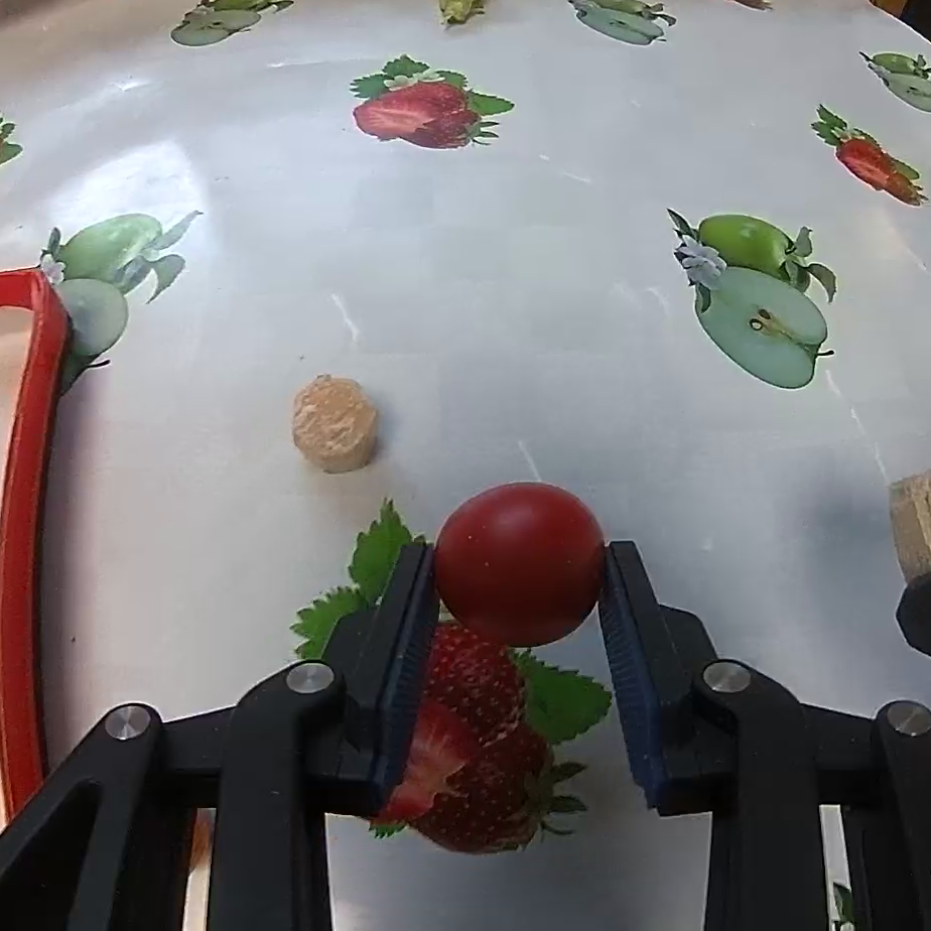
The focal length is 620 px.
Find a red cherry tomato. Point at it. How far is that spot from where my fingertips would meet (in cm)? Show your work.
Where the fingertips would meet: at (514, 562), depth ≈ 13.1 cm
Red cherry tomato: at (520, 562), depth ≈ 10.9 cm
Forward = object depth - fingertip depth = 10.9 - 13.1 = -2.2 cm
Right of the fingertips ≈ 0.1 cm
Down from the fingertips ≈ -0.6 cm
Straight-line distance = √(forward² + right² + down²) = √((-2.2)² + 0.1² + (-0.6)²) = 2.3 cm
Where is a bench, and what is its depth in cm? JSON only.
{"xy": [548, 305], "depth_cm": 21.5}
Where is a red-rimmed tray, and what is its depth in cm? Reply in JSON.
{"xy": [34, 446], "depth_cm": 14.2}
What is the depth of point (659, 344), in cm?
21.2
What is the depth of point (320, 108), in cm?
26.6
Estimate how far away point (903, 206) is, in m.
0.296
